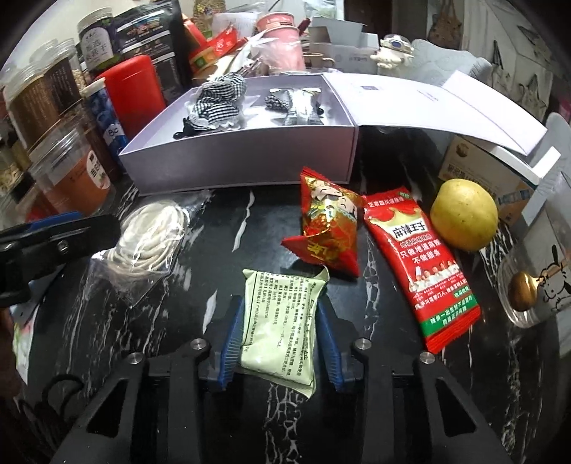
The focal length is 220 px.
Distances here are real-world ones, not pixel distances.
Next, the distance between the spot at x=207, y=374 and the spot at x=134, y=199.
It comes to 222 millimeters.
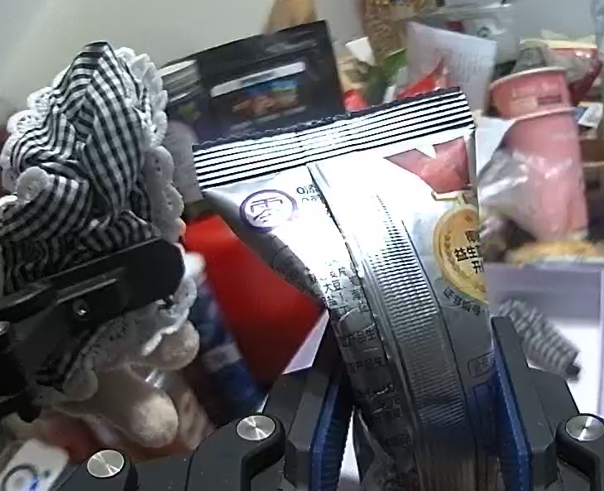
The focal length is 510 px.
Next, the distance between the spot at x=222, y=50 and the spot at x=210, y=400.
It comes to 304 millimeters.
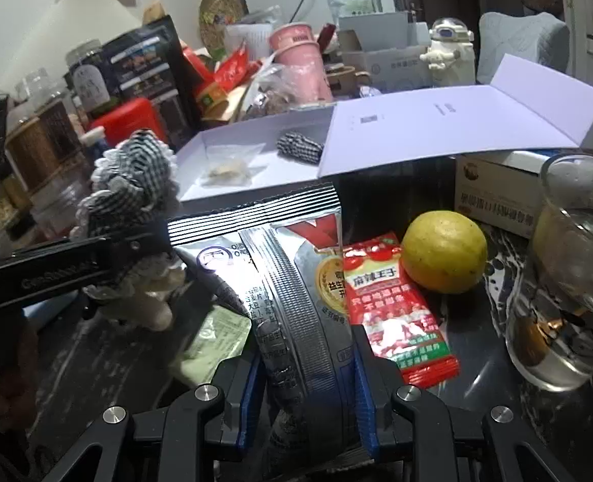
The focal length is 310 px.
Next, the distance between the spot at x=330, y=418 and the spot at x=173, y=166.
It comes to 168 millimeters.
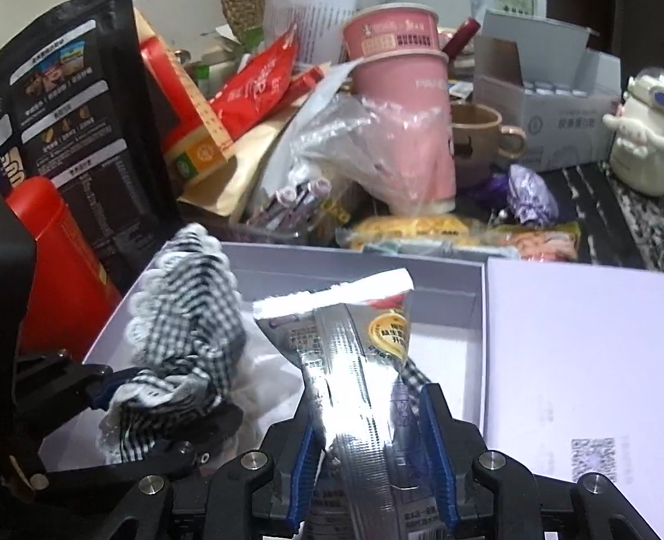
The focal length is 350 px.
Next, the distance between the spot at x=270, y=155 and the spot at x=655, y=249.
It comes to 377 millimeters.
